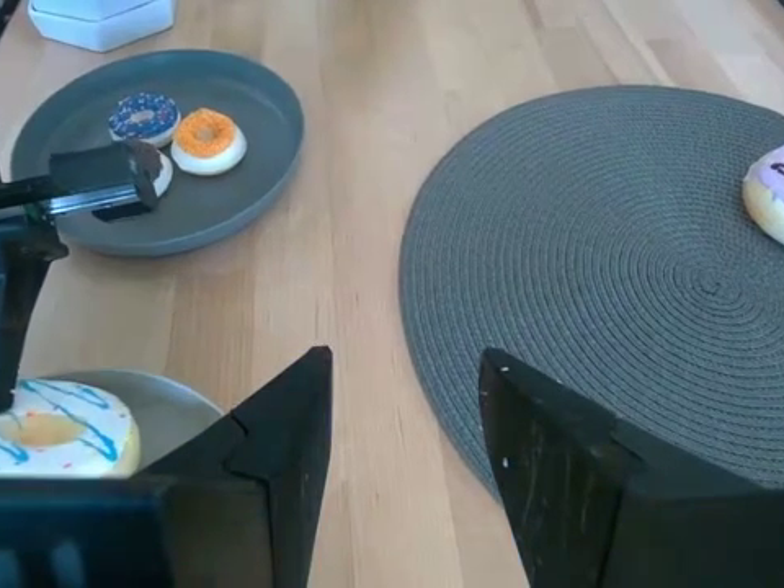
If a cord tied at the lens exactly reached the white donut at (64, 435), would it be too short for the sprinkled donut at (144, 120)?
yes

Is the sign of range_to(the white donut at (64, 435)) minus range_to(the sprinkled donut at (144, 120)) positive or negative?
negative

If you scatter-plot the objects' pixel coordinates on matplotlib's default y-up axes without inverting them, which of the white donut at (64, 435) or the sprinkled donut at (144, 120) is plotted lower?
the sprinkled donut

